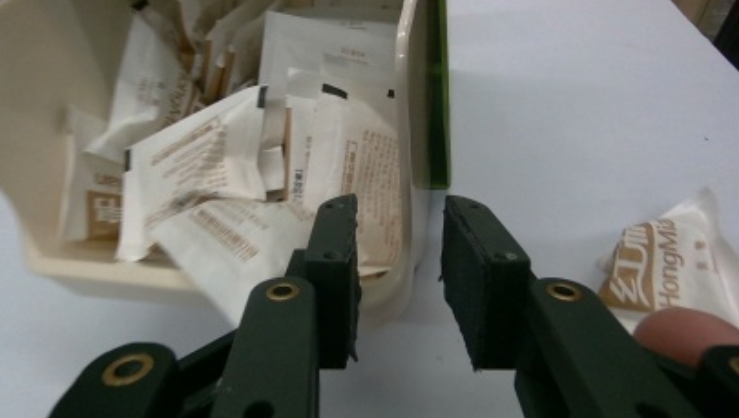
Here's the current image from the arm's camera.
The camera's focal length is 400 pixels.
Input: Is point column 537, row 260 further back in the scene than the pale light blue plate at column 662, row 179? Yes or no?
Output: This image doesn't seem to have a pale light blue plate in it.
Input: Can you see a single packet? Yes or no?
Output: Yes.
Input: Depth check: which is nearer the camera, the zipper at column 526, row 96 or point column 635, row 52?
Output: I don't see the zipper anywhere in the frame.
